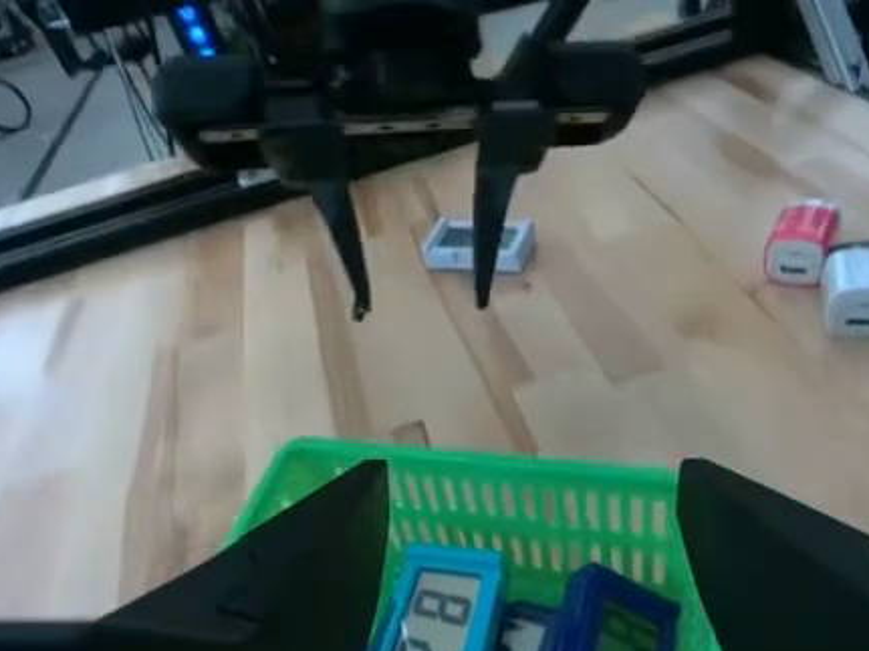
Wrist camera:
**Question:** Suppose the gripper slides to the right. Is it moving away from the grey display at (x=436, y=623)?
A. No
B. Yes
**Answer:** B. Yes

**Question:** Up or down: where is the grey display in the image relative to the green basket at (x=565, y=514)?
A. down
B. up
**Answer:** A. down

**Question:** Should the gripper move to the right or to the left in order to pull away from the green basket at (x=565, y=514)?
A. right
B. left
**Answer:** B. left

